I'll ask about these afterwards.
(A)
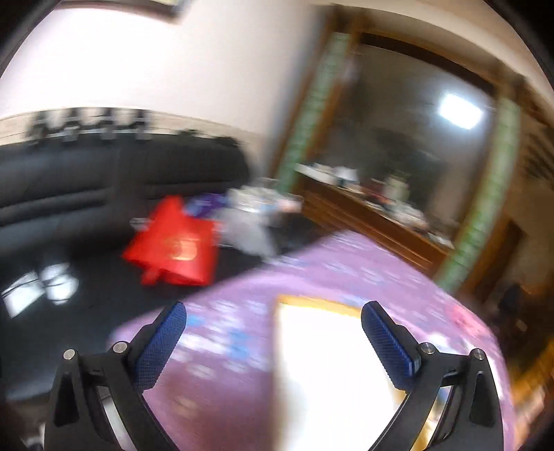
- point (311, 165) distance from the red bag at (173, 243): 116 cm
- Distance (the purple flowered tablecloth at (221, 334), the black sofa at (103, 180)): 84 cm
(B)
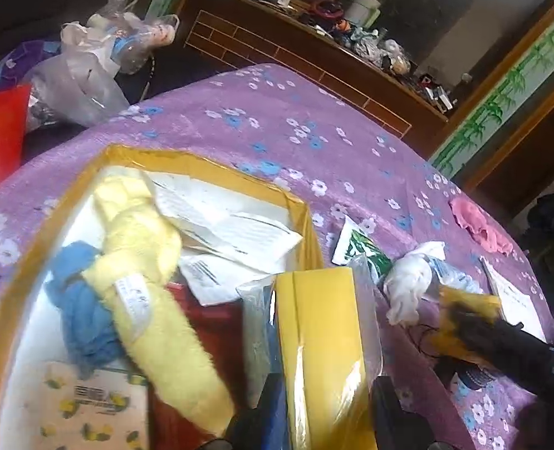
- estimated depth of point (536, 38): 91 cm
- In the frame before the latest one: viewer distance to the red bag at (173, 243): 71 cm
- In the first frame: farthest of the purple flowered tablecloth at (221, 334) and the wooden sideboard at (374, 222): the wooden sideboard
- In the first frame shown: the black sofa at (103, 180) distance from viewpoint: 66 cm
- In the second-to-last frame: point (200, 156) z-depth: 110 cm
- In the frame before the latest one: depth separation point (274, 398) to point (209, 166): 97 cm
